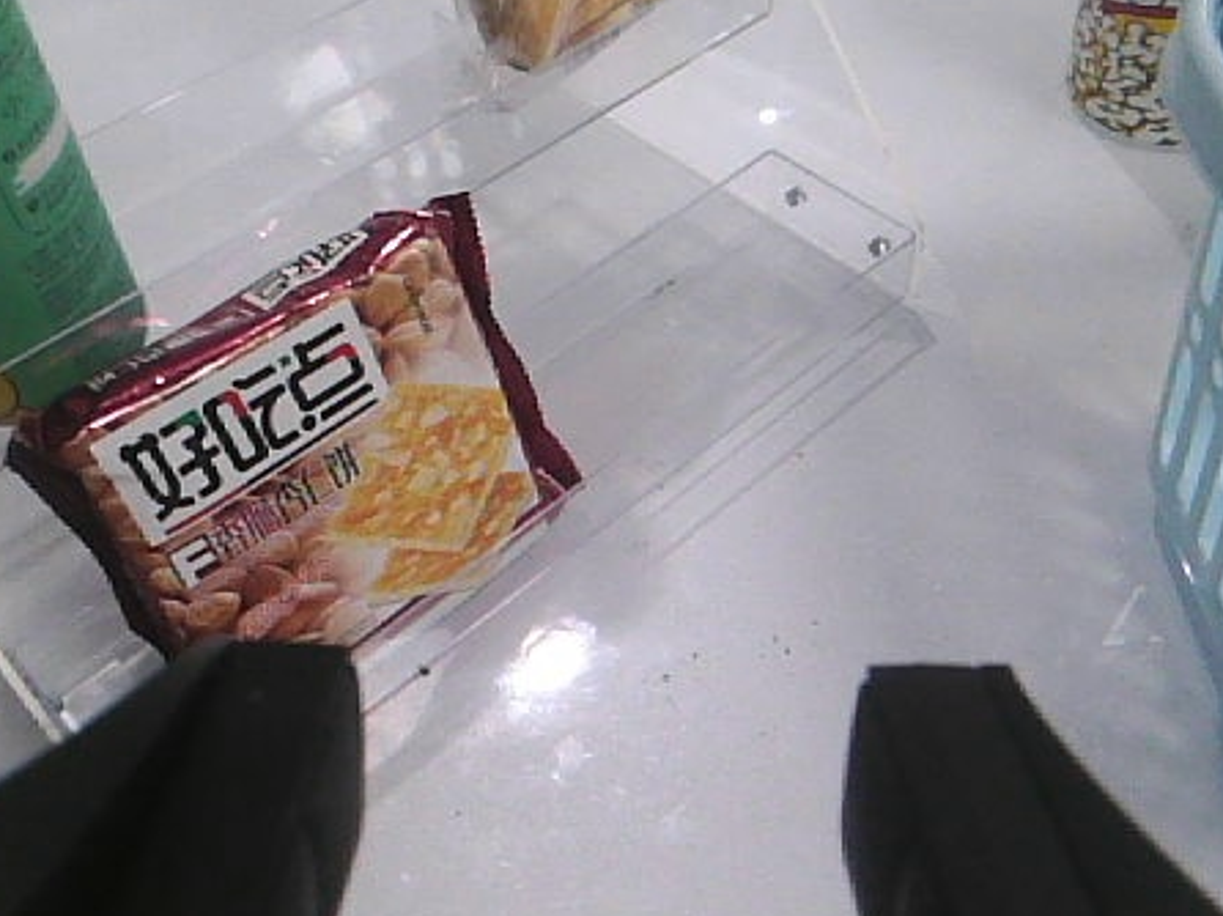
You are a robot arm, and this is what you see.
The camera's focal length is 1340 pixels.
Q: need width of the red snack pack at [324, 459]
(in centimeters) Roughly is fine. Format: JSON
A: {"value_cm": 14}
